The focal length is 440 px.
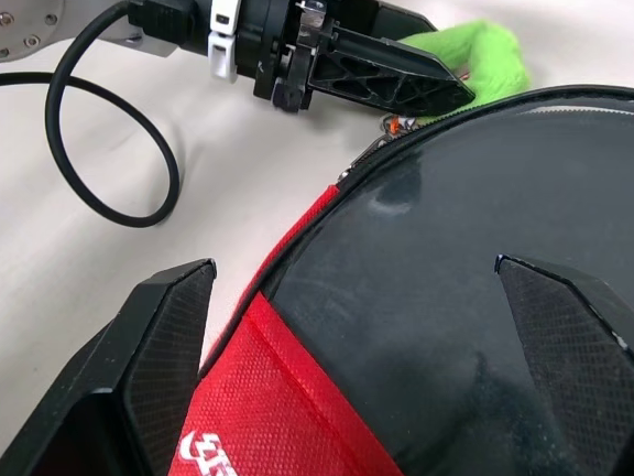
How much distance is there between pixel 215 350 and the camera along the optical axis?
15.7 cm

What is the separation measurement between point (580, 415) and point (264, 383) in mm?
92

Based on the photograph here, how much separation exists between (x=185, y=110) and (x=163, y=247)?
9.7cm

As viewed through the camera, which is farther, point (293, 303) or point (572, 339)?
point (293, 303)

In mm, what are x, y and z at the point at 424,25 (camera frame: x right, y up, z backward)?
(56, 110, -224)

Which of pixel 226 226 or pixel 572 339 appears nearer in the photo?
pixel 572 339

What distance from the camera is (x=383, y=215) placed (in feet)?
0.565

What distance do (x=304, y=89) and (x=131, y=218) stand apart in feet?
0.360

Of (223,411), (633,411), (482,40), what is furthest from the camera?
(482,40)

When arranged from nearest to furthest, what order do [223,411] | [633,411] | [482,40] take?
[633,411], [223,411], [482,40]

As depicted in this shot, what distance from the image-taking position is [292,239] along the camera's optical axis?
0.577 ft

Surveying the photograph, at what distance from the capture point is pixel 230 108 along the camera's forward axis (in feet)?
0.852

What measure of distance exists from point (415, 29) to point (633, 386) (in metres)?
0.205

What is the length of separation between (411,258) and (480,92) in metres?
0.092

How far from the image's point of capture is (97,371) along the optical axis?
61 millimetres

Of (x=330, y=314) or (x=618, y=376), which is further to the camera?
(x=330, y=314)

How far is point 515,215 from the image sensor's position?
0.171 m

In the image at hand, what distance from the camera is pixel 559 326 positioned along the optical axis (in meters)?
0.081

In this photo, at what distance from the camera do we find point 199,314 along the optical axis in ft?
0.307

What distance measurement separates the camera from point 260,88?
19.6cm

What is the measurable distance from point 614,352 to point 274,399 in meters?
0.098

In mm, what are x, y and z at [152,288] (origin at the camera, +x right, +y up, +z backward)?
(-30, -9, -79)

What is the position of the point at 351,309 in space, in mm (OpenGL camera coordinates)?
(13, -26, -160)
